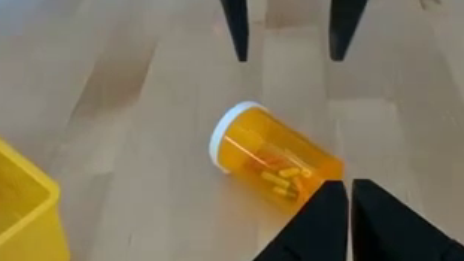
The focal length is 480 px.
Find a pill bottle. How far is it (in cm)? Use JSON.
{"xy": [260, 151], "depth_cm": 27.4}
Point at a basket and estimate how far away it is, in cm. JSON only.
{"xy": [11, 248], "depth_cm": 21.3}
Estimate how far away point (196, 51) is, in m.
0.406
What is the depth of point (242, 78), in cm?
37.4
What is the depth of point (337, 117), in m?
0.335
